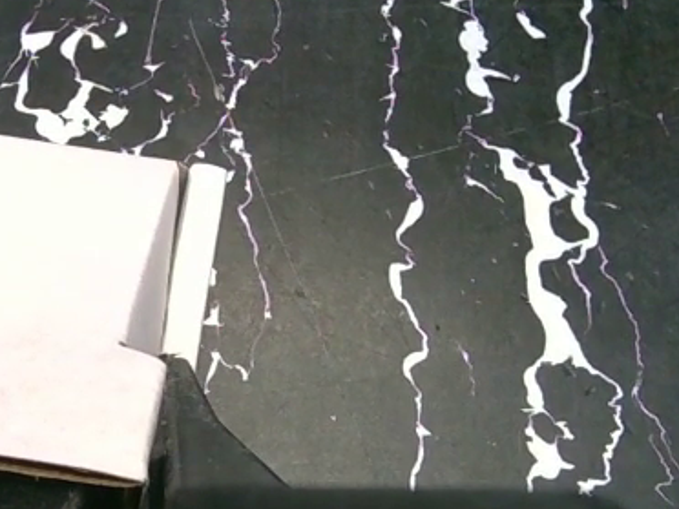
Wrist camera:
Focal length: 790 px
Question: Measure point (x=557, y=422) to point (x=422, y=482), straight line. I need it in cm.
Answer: around 3.7 cm

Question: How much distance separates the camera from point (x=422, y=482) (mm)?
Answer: around 182 mm

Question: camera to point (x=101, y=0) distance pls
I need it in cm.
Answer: around 22.5 cm

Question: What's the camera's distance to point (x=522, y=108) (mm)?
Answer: around 240 mm

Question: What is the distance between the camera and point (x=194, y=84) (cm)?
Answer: around 21.8 cm

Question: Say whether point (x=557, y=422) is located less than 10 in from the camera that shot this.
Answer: yep

